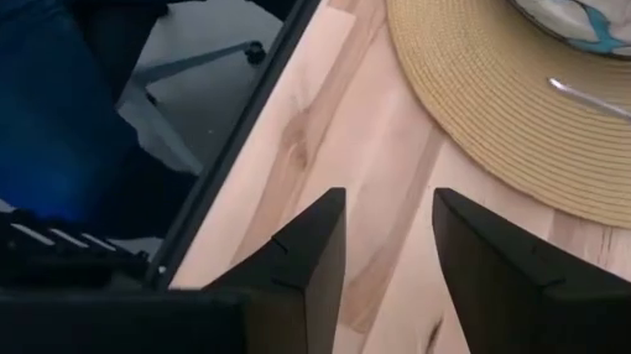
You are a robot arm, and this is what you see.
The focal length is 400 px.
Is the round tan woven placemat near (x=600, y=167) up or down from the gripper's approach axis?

Down

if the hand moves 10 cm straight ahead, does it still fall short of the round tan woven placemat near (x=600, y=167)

Yes

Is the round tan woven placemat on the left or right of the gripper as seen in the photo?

Right

